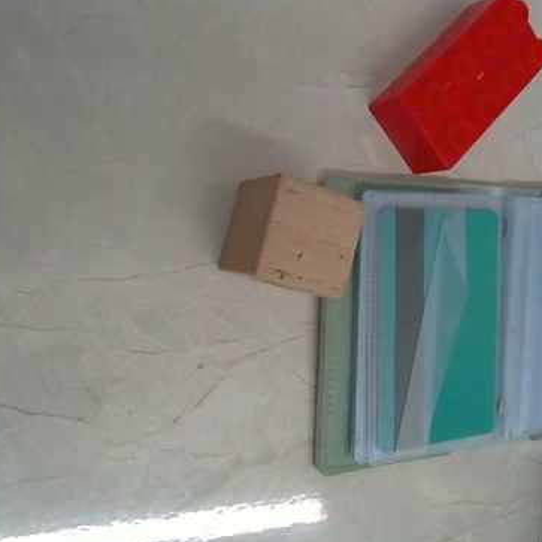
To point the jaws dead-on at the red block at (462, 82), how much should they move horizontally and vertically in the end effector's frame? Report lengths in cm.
Right by 6.8 centimetres / up by 4.4 centimetres.
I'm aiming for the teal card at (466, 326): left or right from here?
Right.
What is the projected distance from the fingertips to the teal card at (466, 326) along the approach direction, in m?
About 0.119 metres.
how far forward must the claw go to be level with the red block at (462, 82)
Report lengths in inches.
About 5.5 inches.
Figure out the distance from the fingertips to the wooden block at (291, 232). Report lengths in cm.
About 8.6 centimetres.
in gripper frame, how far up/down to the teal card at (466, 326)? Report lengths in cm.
Down by 4.0 centimetres.
